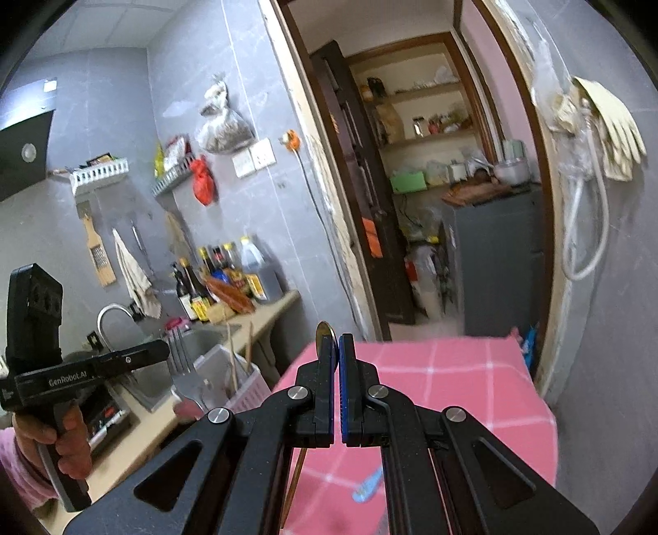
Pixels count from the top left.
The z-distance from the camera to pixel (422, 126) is 154.5 centimetres.
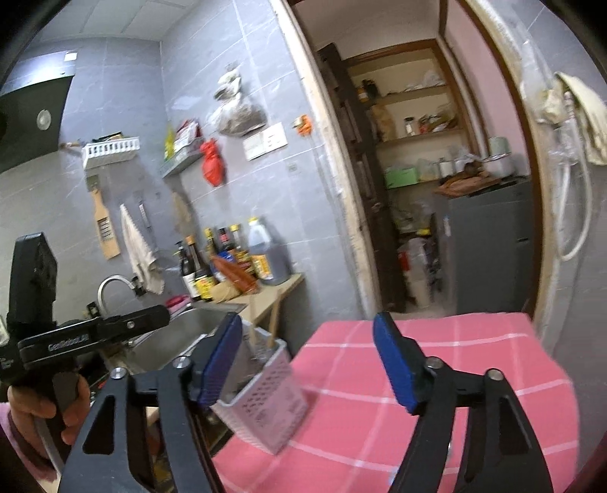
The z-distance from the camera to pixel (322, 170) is 70.3 centimetres.
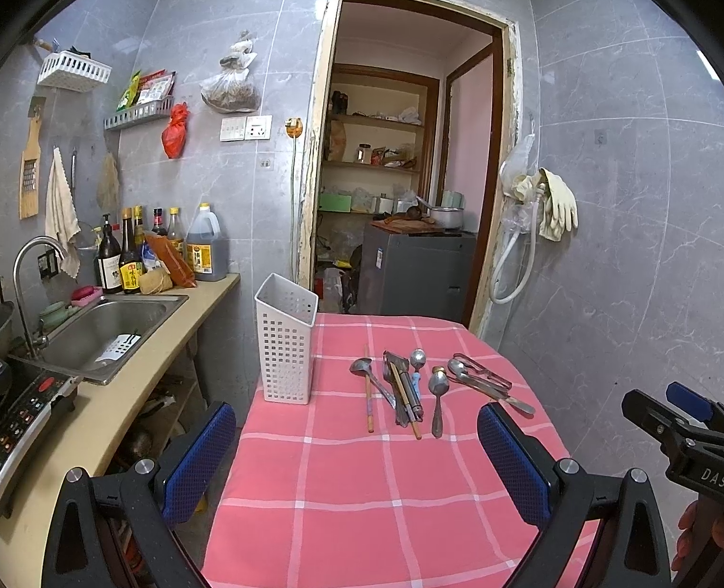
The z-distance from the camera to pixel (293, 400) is 40.6 centimetres.
